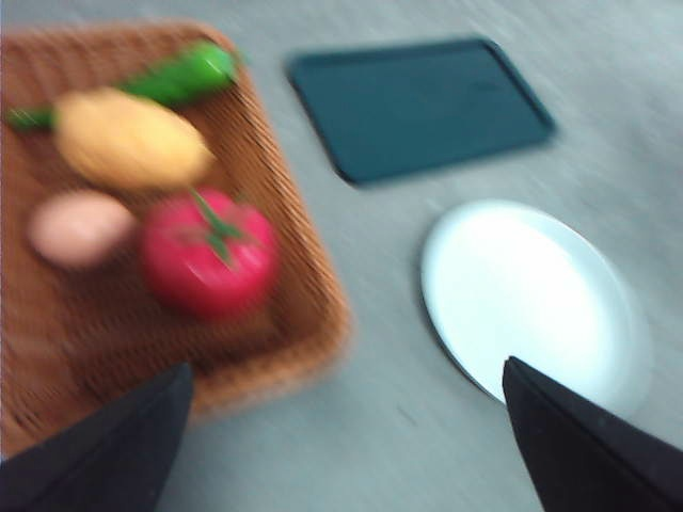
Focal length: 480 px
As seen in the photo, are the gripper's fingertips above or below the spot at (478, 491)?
Above

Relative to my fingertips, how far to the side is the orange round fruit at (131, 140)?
Left: 5.7 inches

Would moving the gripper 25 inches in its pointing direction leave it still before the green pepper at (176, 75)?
Nope

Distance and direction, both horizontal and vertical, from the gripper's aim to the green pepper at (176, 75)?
Left: 5.1 inches, up: 2.8 inches

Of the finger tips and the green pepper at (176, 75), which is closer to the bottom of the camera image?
The finger tips

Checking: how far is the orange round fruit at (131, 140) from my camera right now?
12.6 inches

